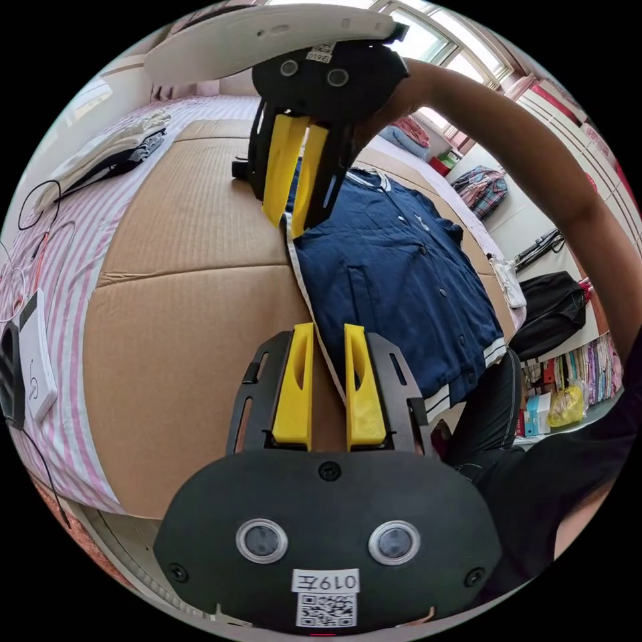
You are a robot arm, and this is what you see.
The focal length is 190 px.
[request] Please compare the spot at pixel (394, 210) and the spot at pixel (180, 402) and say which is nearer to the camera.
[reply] the spot at pixel (180, 402)
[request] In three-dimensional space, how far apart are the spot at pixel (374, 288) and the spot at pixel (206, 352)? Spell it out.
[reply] twenty-two centimetres
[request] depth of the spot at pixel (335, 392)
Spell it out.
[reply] nineteen centimetres
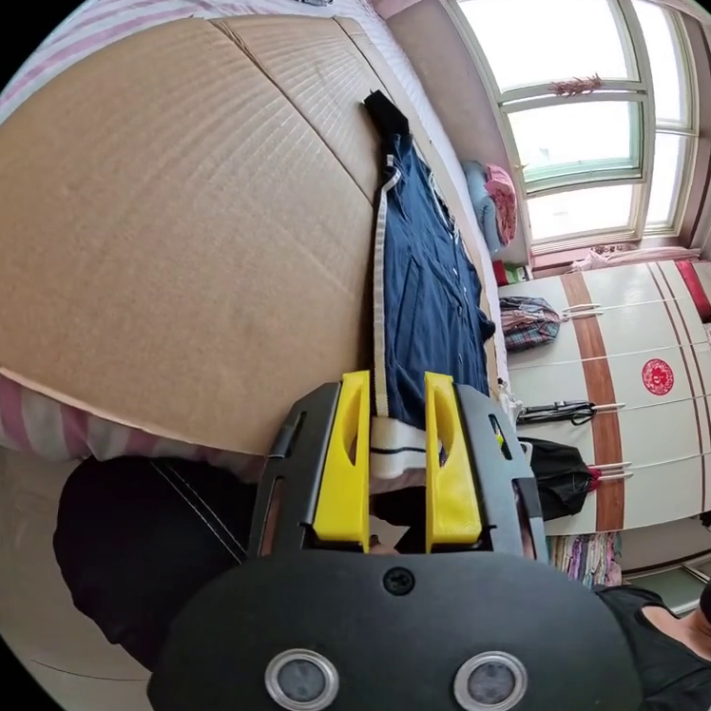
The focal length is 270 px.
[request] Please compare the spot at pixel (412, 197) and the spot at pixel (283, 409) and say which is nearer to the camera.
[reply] the spot at pixel (283, 409)
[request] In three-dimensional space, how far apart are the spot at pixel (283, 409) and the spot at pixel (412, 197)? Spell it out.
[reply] forty-one centimetres
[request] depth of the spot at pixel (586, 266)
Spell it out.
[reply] two hundred six centimetres
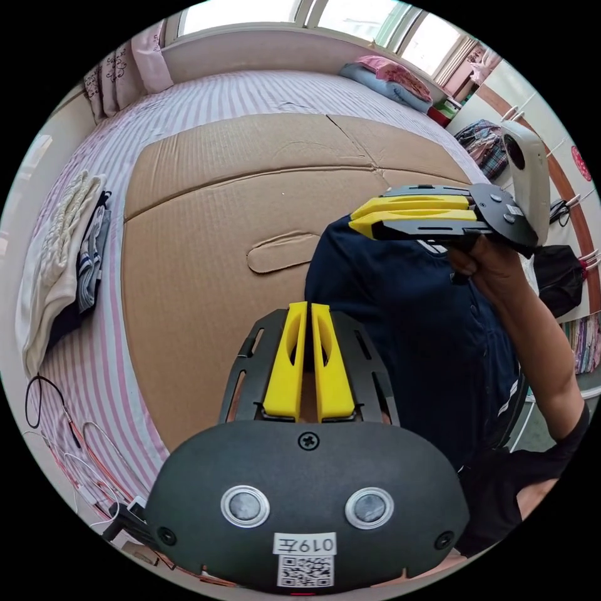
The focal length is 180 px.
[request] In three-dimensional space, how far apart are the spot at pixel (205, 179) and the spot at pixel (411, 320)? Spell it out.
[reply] thirty-nine centimetres
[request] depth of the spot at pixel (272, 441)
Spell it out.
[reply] five centimetres
